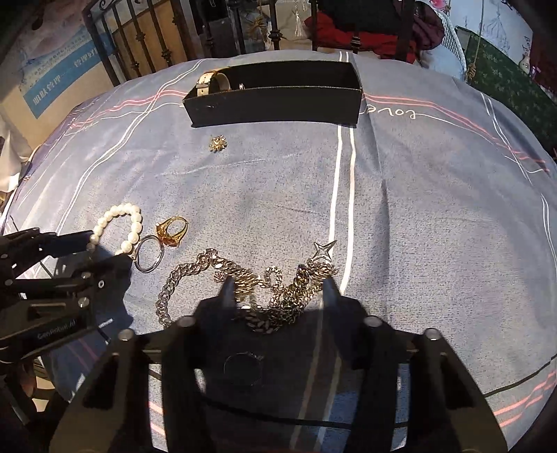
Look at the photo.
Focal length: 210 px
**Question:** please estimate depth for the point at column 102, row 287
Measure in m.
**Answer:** approximately 0.121 m

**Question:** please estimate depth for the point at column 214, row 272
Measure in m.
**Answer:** approximately 0.128 m

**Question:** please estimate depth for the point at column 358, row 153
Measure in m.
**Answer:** approximately 0.177 m

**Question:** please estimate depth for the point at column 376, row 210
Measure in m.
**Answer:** approximately 0.140 m

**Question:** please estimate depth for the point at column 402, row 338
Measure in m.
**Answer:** approximately 0.066 m

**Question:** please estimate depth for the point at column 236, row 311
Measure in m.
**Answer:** approximately 0.114 m

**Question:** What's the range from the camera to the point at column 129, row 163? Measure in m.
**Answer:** approximately 0.205 m

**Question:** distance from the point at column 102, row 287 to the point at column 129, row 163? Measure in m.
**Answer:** approximately 0.155 m

